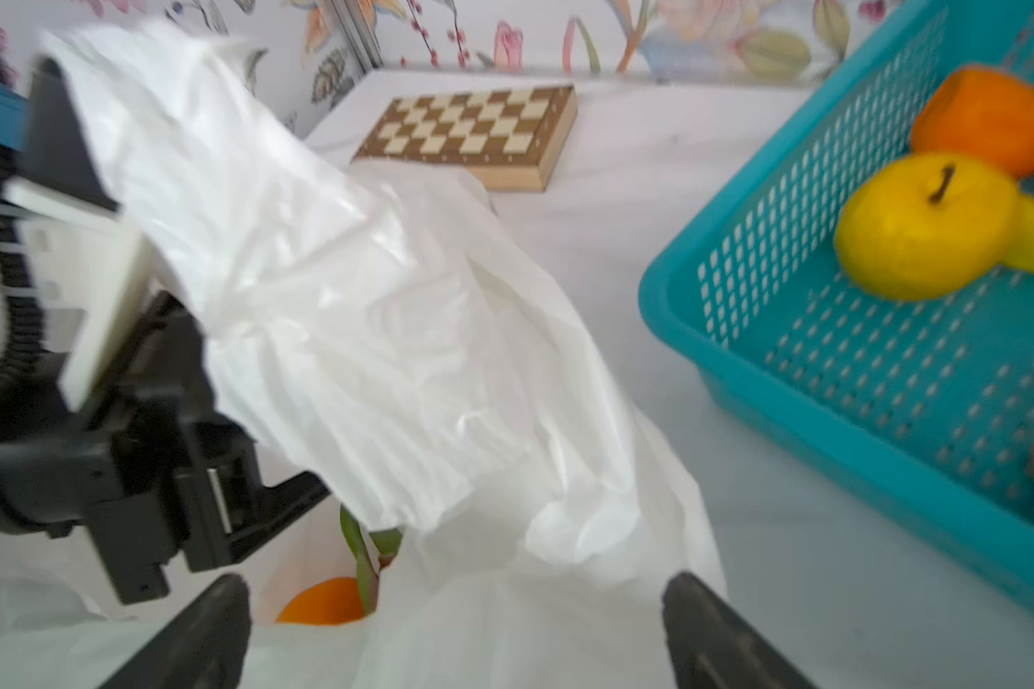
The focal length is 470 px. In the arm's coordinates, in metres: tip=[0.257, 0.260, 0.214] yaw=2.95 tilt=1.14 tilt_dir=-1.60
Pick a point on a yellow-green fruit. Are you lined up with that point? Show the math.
Yellow-green fruit: at (926, 228)
Where the gripper would land if lowered vertically: (574, 666)
Gap right in the picture ≈ 0.225 m
Gap up in the picture ≈ 0.178 m
Picture right, in the arm's axes = (cos(yaw), sin(yaw)) = (cos(2.95), sin(2.95)) = (-0.982, 0.190)
Picture up, in the arm's axes = (-sin(yaw), cos(yaw)) = (-0.190, -0.982)
Move = gap right * picture right + gap up * picture up = 0.225 * (-0.982, 0.190) + 0.178 * (-0.190, -0.982) = (-0.255, -0.132) m
Target = tip + move = (0.257, 0.260) + (-0.255, -0.132) = (0.002, 0.128) m
Length of the move = sqrt((-0.255)^2 + (-0.132)^2) = 0.287 m
Lined up (within 0.02 m)? 0.287 >= 0.02, so no
